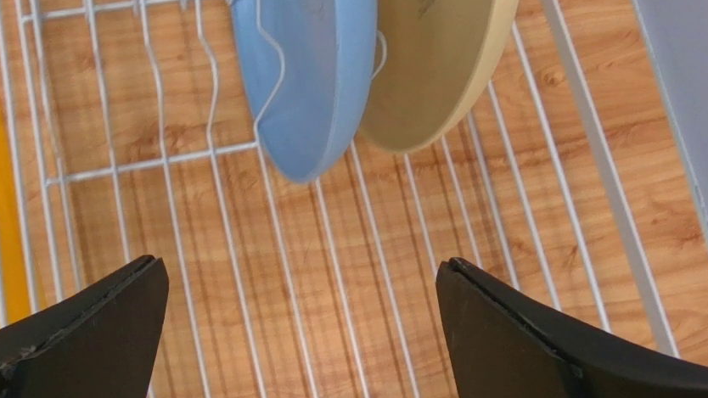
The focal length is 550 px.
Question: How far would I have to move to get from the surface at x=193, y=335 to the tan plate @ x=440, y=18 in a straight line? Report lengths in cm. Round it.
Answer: 23 cm

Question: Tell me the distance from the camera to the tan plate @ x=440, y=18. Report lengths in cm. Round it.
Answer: 27 cm

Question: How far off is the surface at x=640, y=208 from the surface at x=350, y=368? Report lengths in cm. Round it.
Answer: 24 cm

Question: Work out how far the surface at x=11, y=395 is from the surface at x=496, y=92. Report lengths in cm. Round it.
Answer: 38 cm

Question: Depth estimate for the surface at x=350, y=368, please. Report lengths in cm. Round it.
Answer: 34 cm

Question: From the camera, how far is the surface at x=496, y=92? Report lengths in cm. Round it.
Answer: 40 cm

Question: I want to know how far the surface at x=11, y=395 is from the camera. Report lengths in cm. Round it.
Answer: 7 cm

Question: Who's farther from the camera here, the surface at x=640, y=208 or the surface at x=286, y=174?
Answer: The surface at x=640, y=208

